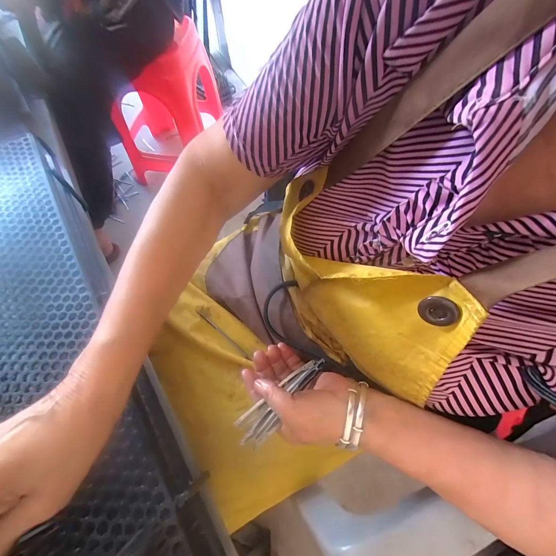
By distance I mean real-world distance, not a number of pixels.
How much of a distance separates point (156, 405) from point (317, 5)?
1.172 ft

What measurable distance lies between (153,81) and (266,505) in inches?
38.96

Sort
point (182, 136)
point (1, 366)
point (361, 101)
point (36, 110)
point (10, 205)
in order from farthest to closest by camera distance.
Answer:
1. point (182, 136)
2. point (36, 110)
3. point (10, 205)
4. point (1, 366)
5. point (361, 101)

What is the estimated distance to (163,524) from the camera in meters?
0.21

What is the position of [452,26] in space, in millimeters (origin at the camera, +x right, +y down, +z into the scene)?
(89, -128, 134)

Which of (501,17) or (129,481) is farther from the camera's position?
(129,481)

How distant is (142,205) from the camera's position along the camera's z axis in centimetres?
106.8

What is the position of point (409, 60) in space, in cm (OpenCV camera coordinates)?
(7.4, -12.3, 14.8)

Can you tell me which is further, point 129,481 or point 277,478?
point 277,478

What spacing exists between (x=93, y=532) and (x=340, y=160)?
0.36 meters

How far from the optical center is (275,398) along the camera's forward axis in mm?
253

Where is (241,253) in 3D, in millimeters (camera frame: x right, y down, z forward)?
(-56, -37, 403)

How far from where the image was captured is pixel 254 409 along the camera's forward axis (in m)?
0.27

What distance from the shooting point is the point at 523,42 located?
116mm

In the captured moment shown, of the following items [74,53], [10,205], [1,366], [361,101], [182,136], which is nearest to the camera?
[361,101]

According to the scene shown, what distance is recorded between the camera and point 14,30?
1.970 ft

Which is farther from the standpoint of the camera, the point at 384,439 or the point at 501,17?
the point at 384,439

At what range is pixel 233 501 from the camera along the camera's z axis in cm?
31.8

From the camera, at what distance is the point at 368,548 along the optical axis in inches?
8.58

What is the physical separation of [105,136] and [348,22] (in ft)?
3.36

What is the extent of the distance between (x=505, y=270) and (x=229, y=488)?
1.176 feet

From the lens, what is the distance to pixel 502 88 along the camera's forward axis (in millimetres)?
121
